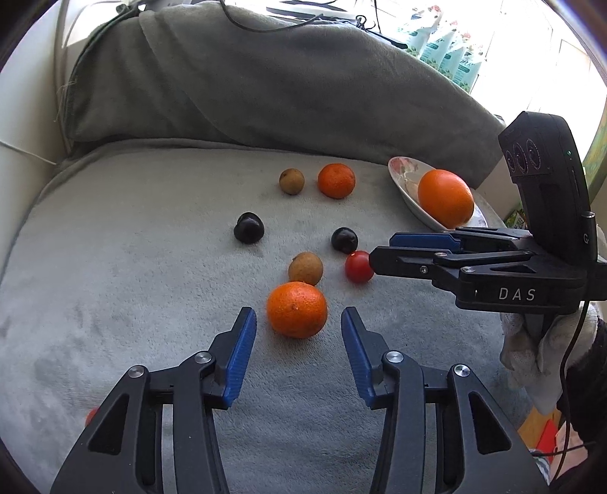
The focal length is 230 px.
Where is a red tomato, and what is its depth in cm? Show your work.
Position in the image: (359, 271)
Edges: (353, 252), (362, 283)
Span in pixels = √((362 − 353)² + (283 − 252)²) = 32 px
Actual span ≈ 2.5 cm
Distance = focal length × actual span ÷ span in pixels = 230 × 2.5 ÷ 32 = 18.0 cm
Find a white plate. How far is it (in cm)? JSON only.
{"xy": [408, 172], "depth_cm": 31.6}
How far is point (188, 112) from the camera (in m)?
0.226
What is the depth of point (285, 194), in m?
0.235
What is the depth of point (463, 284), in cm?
8.6
